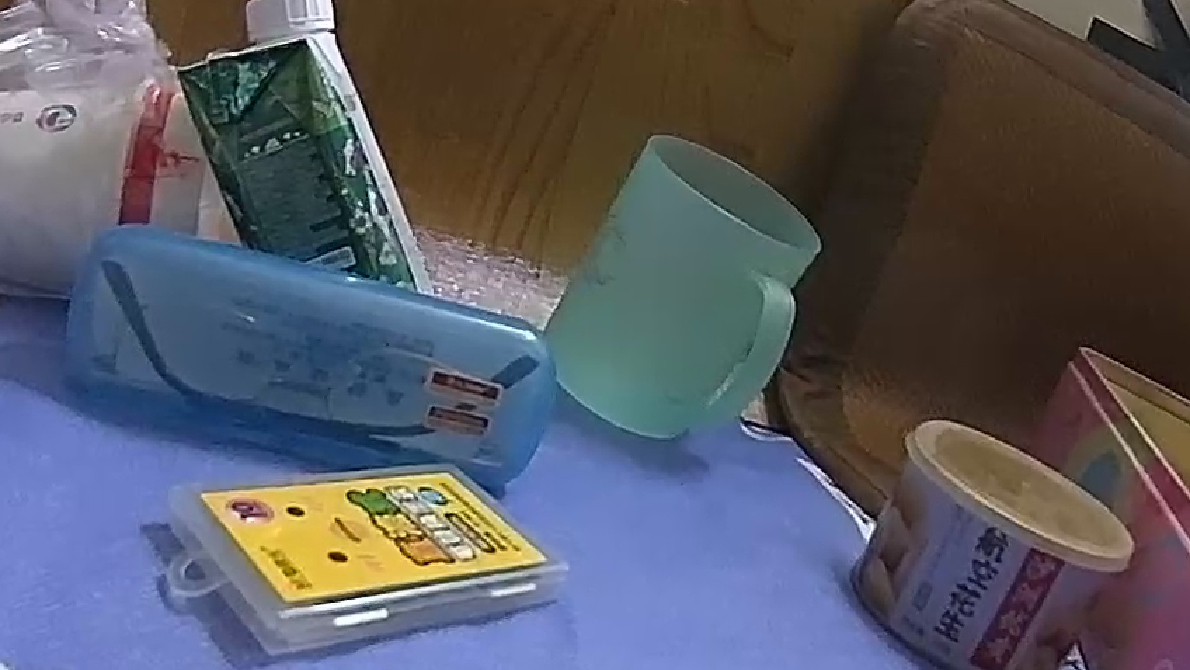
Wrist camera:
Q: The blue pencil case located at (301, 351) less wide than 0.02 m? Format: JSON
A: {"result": false}
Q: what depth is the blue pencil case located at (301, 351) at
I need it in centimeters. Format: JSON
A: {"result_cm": 29.4}
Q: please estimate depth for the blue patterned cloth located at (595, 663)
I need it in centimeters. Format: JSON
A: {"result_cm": 25.2}
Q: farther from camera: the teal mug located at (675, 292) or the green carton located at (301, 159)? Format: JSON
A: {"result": "teal mug"}
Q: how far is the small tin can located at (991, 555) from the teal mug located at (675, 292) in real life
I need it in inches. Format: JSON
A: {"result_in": 5.9}
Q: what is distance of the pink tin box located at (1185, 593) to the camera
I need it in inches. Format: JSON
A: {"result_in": 10.6}
